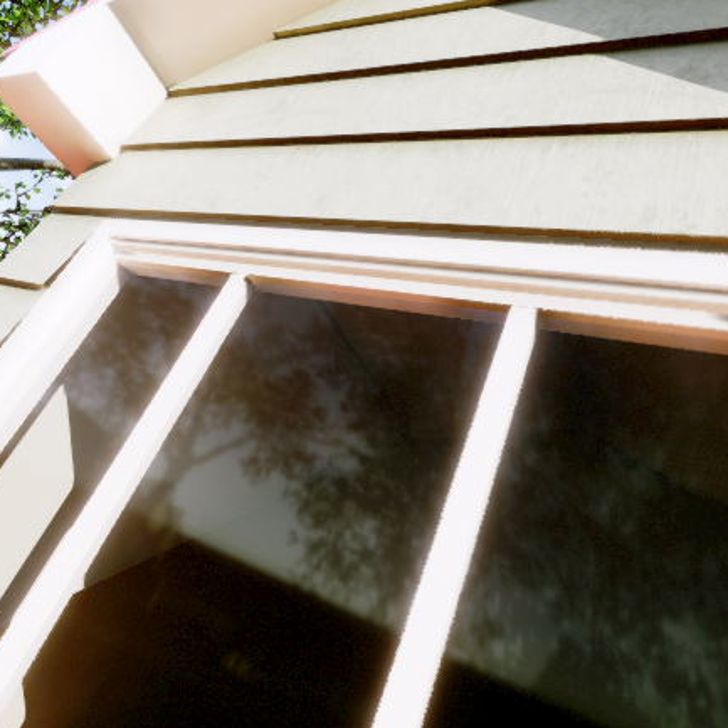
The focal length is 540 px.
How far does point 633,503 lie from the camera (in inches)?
188

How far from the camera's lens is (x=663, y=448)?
3.18 meters

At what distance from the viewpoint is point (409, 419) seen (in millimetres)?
3550

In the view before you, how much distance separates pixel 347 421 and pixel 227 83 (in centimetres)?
184

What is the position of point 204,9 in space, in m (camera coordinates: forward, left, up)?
(1.49, 0.46, 1.02)

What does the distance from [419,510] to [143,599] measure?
332 centimetres

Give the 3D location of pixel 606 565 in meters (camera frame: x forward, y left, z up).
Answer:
(5.15, -2.26, -1.87)

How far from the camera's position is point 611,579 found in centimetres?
518

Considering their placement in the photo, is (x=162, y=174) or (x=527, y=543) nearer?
(x=162, y=174)

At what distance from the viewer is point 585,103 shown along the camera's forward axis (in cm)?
95

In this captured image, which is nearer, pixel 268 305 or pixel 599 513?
pixel 268 305

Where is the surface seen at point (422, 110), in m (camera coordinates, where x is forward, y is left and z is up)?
(1.11, -0.12, 0.54)

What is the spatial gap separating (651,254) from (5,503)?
1600 mm

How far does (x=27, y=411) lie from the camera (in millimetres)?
1180

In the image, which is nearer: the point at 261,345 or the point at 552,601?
the point at 261,345

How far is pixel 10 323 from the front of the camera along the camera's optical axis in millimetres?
1235

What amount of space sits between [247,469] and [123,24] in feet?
5.34

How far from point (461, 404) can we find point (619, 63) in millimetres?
2730

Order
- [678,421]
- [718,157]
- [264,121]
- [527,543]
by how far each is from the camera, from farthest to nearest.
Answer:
[527,543]
[678,421]
[264,121]
[718,157]

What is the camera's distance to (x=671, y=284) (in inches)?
28.8

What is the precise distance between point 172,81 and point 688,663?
615cm

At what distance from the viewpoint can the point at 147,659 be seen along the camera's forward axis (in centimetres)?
262

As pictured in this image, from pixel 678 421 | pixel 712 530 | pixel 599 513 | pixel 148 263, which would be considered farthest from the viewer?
pixel 599 513
